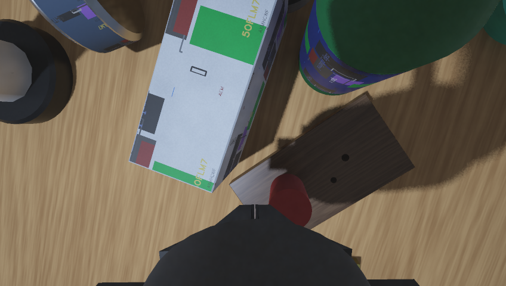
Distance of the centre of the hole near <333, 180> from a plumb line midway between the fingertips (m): 0.06m
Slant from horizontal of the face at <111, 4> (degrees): 90°
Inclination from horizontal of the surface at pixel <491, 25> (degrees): 90°
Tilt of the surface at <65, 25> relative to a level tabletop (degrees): 53°
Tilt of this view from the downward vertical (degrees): 9°
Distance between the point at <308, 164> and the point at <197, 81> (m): 0.11m
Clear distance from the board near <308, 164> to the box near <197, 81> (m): 0.01m
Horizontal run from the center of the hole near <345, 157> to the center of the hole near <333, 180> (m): 0.02m
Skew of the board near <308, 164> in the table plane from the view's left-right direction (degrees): 35°
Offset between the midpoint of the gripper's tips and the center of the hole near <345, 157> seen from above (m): 0.07m
